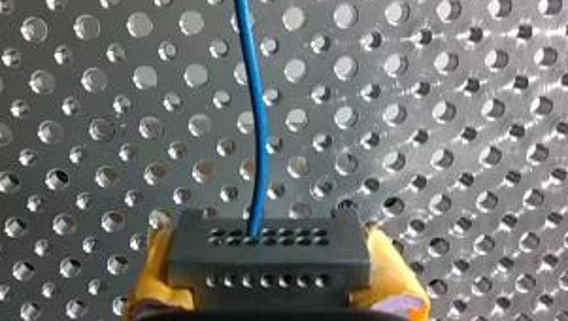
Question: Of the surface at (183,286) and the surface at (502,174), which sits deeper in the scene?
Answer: The surface at (502,174)

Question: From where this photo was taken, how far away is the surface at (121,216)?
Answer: 240 mm

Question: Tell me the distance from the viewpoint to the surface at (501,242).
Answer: 255 mm

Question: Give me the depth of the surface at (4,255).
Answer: 238 mm

